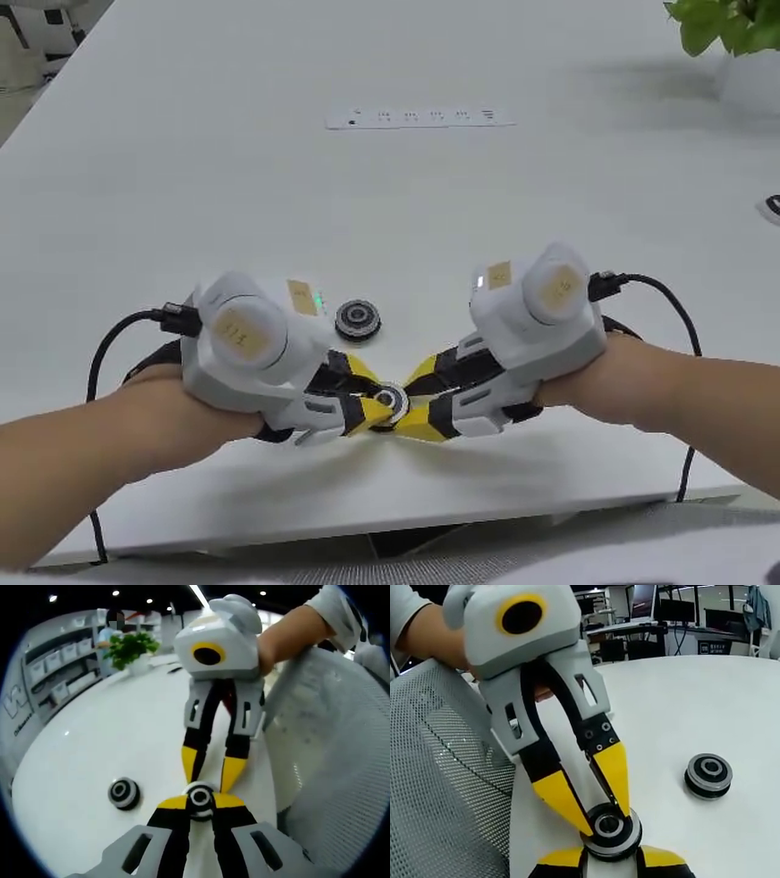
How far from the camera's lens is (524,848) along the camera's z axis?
126mm

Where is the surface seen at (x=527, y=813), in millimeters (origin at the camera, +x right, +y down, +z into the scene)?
(-55, 73, 157)

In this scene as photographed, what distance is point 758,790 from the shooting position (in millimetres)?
111

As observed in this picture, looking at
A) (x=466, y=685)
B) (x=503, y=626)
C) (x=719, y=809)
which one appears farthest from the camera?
(x=466, y=685)

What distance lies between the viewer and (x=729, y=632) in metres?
1.551

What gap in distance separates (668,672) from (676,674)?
1.7 cm

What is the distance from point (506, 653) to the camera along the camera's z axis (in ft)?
0.298

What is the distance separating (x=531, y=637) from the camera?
89 millimetres

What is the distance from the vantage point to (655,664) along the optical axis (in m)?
0.482

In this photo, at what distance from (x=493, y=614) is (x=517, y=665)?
41mm

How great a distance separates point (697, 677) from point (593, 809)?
38.0 cm

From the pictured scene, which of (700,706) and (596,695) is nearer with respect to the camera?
(596,695)

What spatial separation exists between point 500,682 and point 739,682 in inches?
17.94

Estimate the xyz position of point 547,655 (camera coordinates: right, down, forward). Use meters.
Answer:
(-0.025, -0.050, 0.115)

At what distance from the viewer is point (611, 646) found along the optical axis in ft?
10.667

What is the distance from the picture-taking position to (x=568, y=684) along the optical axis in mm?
120

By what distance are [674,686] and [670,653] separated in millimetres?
1953

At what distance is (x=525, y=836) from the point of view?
135 mm

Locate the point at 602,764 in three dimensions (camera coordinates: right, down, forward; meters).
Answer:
(0.011, 0.020, 0.114)

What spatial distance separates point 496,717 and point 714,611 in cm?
358.4

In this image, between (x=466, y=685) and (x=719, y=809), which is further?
(x=466, y=685)

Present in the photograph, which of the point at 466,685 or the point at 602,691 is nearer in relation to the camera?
the point at 602,691

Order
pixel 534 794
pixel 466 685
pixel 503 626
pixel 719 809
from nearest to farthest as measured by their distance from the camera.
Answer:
pixel 503 626 < pixel 719 809 < pixel 534 794 < pixel 466 685
